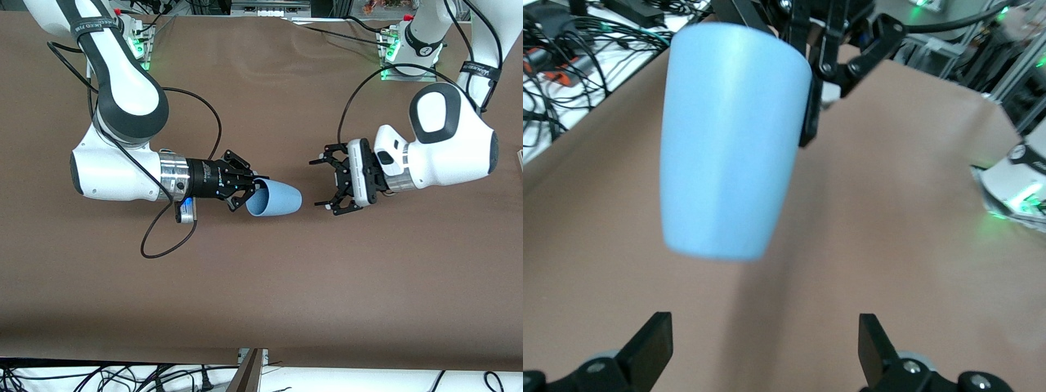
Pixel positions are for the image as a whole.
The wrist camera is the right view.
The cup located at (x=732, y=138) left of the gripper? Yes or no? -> Yes.
